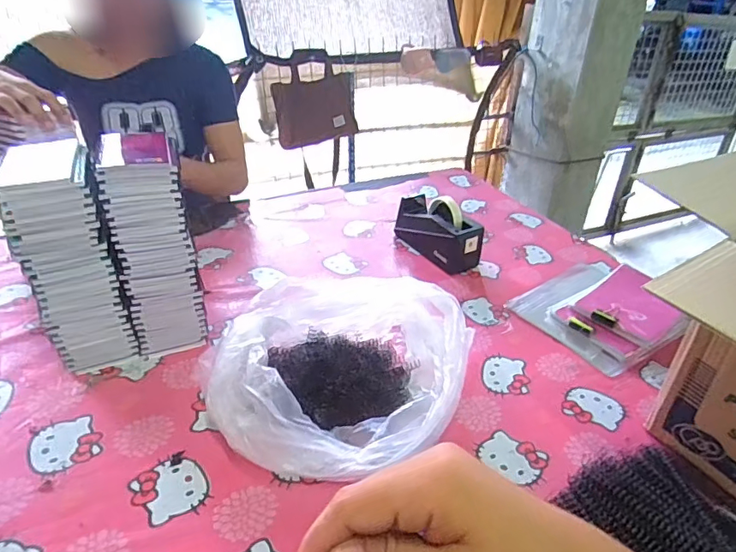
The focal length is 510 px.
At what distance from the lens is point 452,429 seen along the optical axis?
0.675 meters

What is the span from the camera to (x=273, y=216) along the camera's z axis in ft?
3.923

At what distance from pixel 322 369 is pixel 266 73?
130.7cm

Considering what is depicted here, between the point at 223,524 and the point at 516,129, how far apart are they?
2115 millimetres

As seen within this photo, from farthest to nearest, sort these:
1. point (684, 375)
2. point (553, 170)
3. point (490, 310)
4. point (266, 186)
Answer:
1. point (553, 170)
2. point (266, 186)
3. point (490, 310)
4. point (684, 375)

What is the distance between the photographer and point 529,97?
2.150 m

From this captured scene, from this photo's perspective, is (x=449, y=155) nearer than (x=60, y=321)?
No

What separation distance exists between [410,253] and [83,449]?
2.186 feet

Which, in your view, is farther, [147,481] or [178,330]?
[178,330]

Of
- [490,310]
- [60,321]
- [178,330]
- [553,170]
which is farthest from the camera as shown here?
[553,170]

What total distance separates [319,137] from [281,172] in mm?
199

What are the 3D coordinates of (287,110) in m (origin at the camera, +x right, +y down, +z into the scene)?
(-0.268, -0.563, 1.769)

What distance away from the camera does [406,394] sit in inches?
27.50

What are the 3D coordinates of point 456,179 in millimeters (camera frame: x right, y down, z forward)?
(254, -275, 1443)

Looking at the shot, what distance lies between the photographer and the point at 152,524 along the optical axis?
1.855 feet

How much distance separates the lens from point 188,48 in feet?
3.706

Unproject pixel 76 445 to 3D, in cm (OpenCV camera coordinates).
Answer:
(-35.0, 20.5, 65.4)

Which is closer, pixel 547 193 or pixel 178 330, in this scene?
pixel 178 330

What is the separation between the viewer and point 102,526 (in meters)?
0.564

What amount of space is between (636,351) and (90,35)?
1.223m

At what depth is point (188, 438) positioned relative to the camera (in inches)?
26.05

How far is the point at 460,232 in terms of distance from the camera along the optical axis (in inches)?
38.18

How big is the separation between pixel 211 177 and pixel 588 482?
1.068 metres
